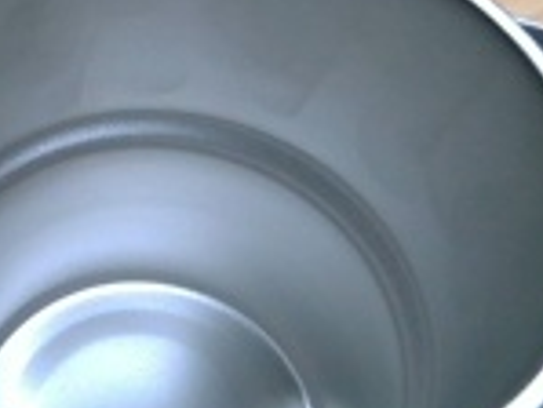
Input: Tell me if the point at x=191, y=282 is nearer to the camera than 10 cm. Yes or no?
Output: No
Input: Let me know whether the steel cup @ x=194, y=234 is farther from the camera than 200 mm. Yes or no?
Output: No
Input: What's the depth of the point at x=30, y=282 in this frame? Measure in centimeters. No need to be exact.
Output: Approximately 12 cm
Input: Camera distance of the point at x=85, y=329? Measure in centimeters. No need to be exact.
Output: Approximately 13 cm
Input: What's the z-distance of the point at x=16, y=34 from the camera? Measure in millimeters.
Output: Approximately 86 mm
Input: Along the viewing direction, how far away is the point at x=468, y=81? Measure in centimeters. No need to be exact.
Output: Approximately 9 cm
